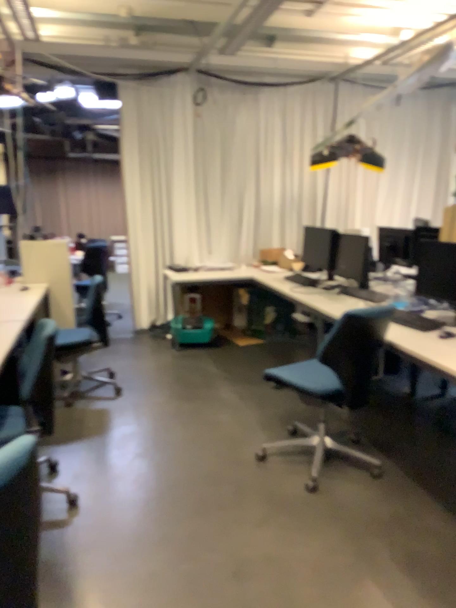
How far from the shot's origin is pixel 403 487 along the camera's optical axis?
2607 millimetres

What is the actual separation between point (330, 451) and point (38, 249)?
10.6 ft

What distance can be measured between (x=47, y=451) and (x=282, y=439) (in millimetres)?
1408

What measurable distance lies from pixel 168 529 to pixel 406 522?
1.09 m

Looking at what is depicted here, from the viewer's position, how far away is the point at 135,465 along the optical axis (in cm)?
282

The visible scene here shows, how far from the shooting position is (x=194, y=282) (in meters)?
4.96

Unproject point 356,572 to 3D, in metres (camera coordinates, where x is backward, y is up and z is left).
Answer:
(-2.01, -1.08, -0.51)

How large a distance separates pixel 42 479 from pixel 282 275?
284 centimetres

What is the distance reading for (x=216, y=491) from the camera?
2.56 m

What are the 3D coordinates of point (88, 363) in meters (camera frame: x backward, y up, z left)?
(-4.38, -0.53, 1.23)

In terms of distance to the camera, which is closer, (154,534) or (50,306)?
(154,534)

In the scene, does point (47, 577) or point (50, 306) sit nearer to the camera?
point (47, 577)

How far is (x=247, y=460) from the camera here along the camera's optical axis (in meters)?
2.87

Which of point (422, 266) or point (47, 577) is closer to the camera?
point (47, 577)

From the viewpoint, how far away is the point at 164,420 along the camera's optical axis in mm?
3398

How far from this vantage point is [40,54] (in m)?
4.56

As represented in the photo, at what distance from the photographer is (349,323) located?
93.8 inches

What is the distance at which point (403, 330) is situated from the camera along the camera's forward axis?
2.73 metres

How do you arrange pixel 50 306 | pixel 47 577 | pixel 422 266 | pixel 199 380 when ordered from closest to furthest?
1. pixel 47 577
2. pixel 422 266
3. pixel 199 380
4. pixel 50 306

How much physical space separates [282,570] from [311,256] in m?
3.20

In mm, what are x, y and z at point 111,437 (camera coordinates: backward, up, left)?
(-3148, -845, 735)

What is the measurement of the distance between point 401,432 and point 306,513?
1.10 meters

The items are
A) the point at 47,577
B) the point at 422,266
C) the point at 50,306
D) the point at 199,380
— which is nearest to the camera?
the point at 47,577
